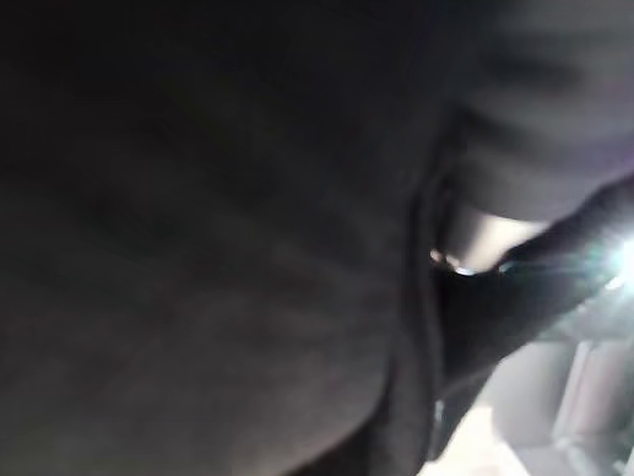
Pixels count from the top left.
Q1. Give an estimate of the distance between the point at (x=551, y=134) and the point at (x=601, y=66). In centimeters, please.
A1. 1.3 cm

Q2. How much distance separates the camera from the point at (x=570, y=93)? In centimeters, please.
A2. 6.8 cm

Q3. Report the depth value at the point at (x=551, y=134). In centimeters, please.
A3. 7.2 cm

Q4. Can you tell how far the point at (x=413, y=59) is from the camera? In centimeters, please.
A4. 6.8 cm

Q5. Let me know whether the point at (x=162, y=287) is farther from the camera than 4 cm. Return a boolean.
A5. True

